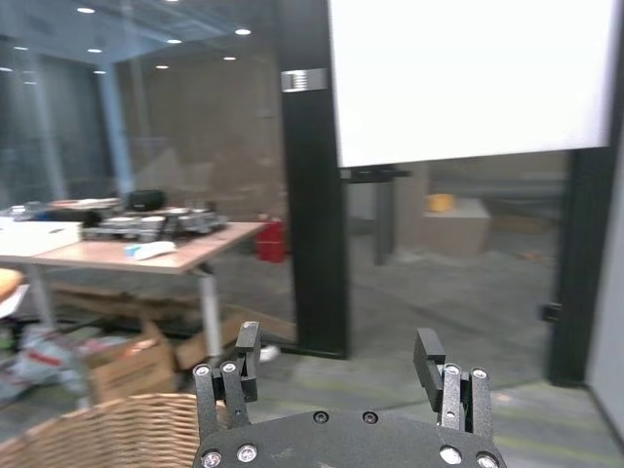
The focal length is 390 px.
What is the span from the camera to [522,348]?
1.498 m

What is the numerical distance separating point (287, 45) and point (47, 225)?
128.8 centimetres

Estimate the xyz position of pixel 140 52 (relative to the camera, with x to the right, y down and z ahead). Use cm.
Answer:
(-92.6, -99.6, 206.4)

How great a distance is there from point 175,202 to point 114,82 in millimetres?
768

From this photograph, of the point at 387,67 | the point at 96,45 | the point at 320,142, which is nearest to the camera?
the point at 387,67

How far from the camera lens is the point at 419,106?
1.265m

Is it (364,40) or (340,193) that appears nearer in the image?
(364,40)

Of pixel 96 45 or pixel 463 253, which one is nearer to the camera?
pixel 463 253

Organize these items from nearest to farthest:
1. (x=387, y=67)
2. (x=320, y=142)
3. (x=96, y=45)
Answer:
(x=387, y=67) → (x=320, y=142) → (x=96, y=45)

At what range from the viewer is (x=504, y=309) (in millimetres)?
1451

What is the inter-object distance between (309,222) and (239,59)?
33.07 inches

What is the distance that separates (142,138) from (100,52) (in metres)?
0.524

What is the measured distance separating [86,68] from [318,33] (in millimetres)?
1572

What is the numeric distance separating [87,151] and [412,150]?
211.0 centimetres

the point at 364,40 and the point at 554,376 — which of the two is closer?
the point at 364,40

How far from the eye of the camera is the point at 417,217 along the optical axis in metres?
1.395

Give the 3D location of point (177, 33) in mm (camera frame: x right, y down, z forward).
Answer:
(-673, -1017, 1915)

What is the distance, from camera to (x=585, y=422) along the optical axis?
1.455m

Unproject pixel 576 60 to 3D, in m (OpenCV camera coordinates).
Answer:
(0.825, -0.546, 1.187)

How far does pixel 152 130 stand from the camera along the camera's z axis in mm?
2188

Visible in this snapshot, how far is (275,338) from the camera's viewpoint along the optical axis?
1989 mm

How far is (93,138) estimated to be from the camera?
2.387 m

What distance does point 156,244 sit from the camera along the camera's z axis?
1.495 m
